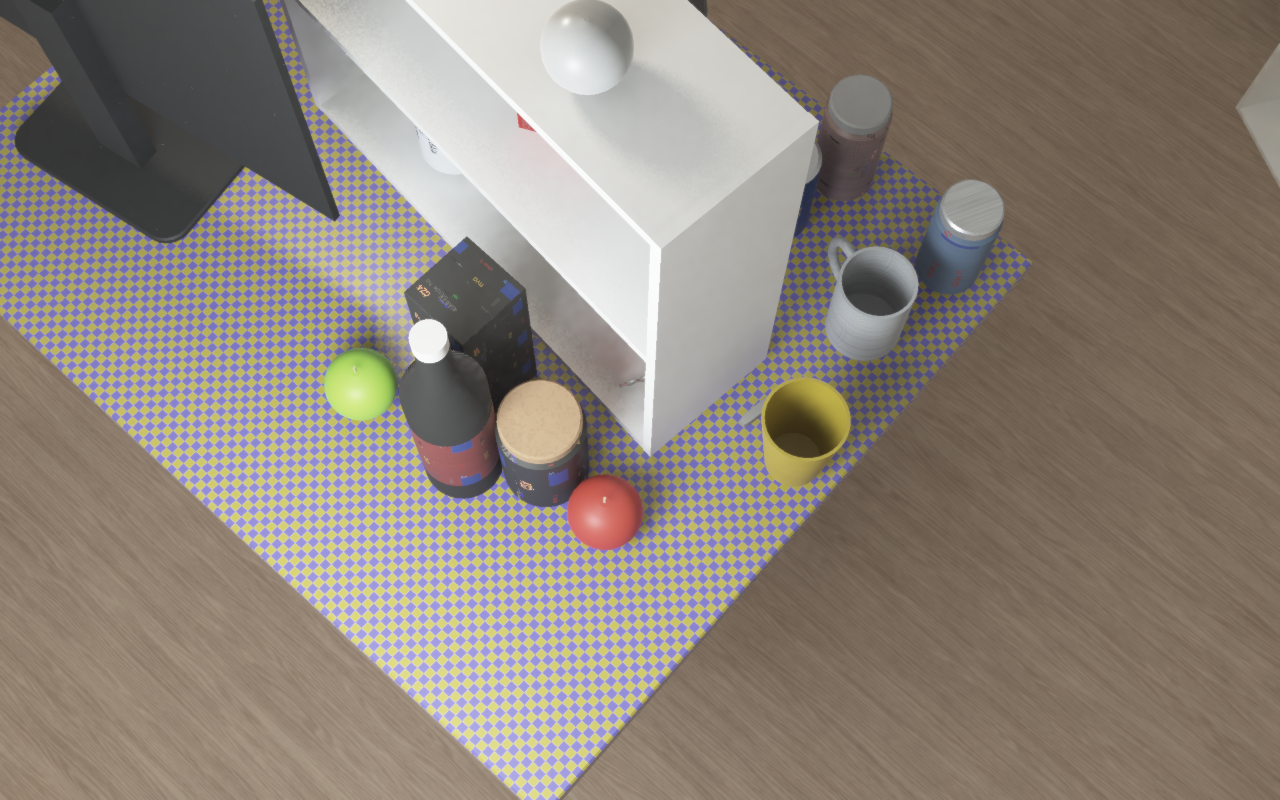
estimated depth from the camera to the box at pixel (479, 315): 134 centimetres
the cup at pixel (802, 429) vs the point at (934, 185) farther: the point at (934, 185)
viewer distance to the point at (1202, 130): 250 centimetres
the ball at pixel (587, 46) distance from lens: 108 centimetres
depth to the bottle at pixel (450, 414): 130 centimetres
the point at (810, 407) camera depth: 146 centimetres
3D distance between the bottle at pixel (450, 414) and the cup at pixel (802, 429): 37 centimetres
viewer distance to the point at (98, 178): 160 centimetres
